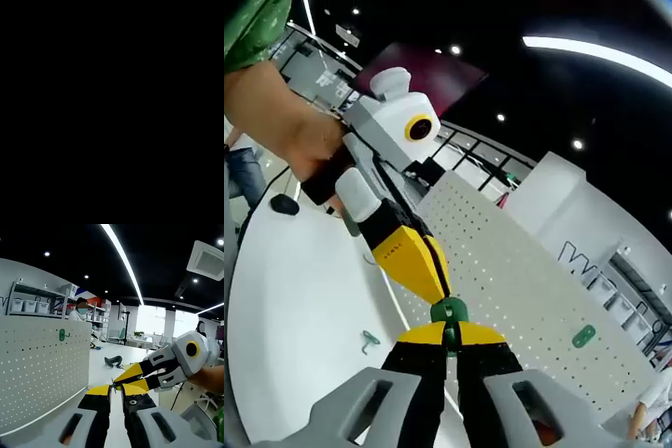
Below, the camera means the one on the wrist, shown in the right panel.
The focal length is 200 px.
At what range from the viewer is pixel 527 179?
9.047ft

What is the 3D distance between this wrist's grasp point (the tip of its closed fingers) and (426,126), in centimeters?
15.0

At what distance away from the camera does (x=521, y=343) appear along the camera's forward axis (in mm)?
288

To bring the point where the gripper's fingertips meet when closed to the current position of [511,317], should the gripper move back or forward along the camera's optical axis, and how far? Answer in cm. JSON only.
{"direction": "forward", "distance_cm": 19.3}

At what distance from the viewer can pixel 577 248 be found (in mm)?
2252

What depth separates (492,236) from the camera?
1.322 ft

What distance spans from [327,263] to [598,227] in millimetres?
2937

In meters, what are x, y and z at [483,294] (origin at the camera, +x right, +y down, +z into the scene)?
(0.069, 0.139, 0.369)

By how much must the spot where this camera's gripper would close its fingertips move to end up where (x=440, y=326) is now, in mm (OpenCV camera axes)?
(-18, -4, -27)

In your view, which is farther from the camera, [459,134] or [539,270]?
[459,134]

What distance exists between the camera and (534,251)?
1.110 ft

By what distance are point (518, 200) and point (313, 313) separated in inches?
110.33

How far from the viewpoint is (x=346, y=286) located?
1.379ft

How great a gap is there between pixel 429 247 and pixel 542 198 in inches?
108.62

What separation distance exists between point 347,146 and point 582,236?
288.1 centimetres

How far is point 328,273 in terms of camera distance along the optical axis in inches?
15.93

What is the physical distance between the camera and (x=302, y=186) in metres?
0.156

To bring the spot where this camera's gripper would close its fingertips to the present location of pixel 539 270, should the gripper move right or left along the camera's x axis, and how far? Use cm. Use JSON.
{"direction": "right", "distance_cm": 15.0}

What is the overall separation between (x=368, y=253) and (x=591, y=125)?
3019 mm

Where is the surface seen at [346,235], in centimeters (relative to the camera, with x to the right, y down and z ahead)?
(-33.2, 3.6, 58.7)

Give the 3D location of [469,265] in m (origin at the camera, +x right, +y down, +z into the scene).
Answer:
(0.045, 0.088, 0.412)

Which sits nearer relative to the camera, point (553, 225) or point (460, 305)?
point (460, 305)

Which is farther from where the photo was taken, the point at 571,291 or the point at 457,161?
the point at 457,161

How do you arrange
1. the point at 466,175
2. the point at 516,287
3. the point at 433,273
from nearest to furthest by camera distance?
the point at 433,273 < the point at 516,287 < the point at 466,175

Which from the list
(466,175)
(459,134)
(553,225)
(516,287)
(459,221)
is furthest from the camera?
(459,134)

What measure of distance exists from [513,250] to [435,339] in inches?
12.26

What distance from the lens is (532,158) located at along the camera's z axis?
11.920ft
